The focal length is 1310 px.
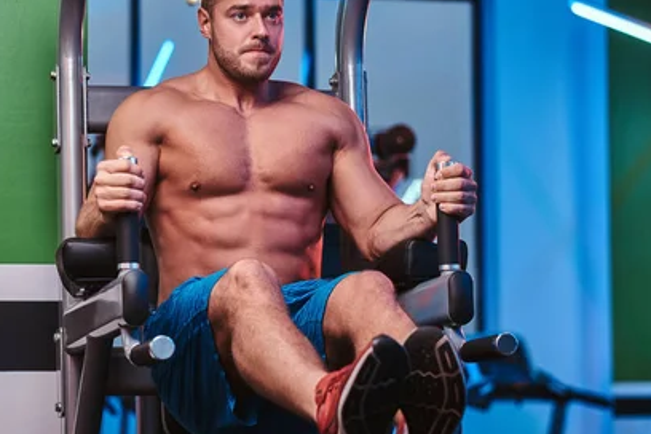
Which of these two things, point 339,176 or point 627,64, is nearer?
point 339,176

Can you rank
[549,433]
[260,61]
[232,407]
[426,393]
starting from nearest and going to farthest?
[426,393] → [232,407] → [260,61] → [549,433]

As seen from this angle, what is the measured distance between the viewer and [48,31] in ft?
10.4

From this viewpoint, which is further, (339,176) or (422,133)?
(422,133)

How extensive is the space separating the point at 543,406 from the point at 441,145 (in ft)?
5.31

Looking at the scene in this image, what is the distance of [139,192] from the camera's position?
2.20 meters

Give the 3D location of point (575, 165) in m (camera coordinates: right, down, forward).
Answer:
(1.44, -0.30, 7.59)

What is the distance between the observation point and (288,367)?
2.07 m

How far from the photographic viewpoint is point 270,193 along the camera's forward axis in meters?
2.71

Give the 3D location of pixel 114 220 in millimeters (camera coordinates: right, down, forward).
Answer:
(-368, 7, 2262)

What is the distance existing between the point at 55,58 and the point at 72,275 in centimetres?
99

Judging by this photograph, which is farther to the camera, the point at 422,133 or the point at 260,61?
the point at 422,133

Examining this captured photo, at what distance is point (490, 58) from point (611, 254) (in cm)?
132

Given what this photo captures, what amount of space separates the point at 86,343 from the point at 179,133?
54 cm

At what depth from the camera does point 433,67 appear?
25.2 ft

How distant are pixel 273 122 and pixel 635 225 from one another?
5.09 m

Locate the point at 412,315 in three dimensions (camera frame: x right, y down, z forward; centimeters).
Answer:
(16, 18, 237)

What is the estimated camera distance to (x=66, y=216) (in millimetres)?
2763

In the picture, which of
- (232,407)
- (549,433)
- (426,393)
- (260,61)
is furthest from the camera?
(549,433)

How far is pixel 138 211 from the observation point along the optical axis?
7.30ft

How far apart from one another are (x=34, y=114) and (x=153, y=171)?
0.59 meters

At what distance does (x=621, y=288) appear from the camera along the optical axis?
24.6 feet

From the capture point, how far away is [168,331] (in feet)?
7.69
